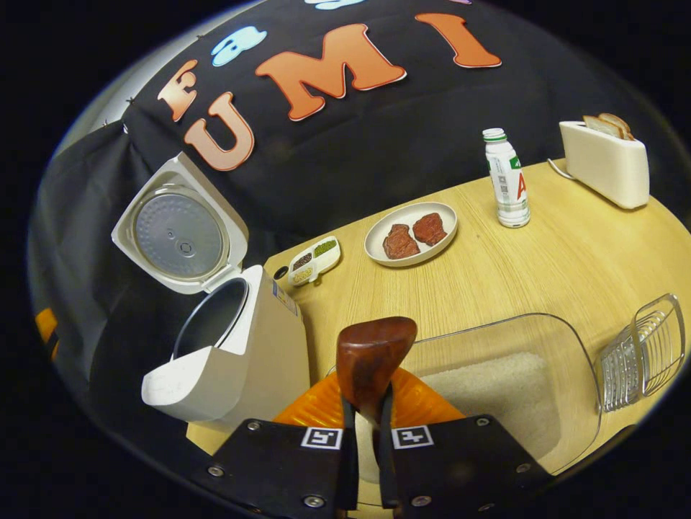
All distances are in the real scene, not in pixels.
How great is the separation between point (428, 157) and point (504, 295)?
1.676 feet

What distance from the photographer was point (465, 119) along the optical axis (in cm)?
46.4

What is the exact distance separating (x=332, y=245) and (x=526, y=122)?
73.7 centimetres

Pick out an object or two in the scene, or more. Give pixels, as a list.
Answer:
- clear rice bin (514, 389)
- rice cooker (226, 353)
- wire chopstick holder (643, 349)

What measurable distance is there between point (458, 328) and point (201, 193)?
1.342 ft

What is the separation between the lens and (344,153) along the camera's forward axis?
620mm

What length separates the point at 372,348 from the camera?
0.08 meters

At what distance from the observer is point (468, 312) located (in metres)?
0.26

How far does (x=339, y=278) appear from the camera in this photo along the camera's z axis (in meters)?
0.51

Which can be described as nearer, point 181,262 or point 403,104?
point 181,262

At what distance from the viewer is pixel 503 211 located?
32.3cm

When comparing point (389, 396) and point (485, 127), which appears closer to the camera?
point (389, 396)

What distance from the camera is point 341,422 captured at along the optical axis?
7.5cm

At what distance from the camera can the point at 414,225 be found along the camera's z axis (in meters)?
0.49

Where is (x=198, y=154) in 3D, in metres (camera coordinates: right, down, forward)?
(-0.579, -0.459, 0.672)

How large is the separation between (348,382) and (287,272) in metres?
0.62

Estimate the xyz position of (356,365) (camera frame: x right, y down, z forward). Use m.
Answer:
(0.004, 0.047, 0.082)
